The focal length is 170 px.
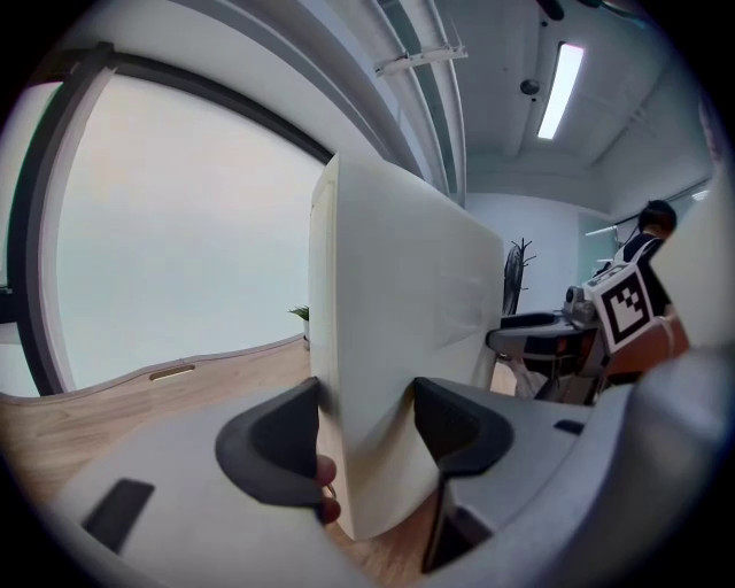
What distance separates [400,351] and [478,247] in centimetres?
10.2

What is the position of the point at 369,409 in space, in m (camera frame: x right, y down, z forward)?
(0.002, 0.061, 0.080)

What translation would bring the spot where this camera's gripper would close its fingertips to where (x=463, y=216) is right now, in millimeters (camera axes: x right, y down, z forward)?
(63, -110, 1)

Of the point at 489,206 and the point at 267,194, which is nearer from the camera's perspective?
the point at 267,194

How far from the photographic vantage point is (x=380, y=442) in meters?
0.085

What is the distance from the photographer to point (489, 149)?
215.0cm

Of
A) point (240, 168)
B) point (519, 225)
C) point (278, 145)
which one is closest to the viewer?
point (240, 168)

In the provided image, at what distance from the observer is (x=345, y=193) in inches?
2.84

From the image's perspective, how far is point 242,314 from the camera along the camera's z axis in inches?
29.74

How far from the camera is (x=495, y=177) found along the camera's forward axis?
227.7 centimetres

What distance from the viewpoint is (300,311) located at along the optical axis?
0.527 m

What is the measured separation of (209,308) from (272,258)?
15.92 inches

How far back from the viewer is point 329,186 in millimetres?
75

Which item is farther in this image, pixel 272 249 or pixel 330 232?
pixel 272 249

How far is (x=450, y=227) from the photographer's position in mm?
106

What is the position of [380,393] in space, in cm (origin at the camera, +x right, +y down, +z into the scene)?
(0.8, 5.3, 8.4)

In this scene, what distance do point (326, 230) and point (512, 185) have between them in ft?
12.233

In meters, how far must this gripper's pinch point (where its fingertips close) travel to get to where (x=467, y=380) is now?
0.083

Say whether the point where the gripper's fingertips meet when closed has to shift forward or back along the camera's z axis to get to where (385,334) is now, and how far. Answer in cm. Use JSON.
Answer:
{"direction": "back", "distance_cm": 2.4}

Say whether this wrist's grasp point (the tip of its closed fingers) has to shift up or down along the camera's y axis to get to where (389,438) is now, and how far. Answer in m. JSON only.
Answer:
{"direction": "down", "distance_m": 0.038}

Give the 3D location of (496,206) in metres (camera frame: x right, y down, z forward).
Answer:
(2.179, -1.454, 2.318)

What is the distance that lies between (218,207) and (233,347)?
662 mm

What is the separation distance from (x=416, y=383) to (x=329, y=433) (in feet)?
0.191

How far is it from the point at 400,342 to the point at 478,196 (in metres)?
3.466

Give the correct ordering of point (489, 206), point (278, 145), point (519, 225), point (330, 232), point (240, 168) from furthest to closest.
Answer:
point (489, 206)
point (519, 225)
point (278, 145)
point (240, 168)
point (330, 232)

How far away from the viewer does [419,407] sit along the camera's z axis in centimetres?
8.6

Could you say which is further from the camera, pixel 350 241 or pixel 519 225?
pixel 519 225
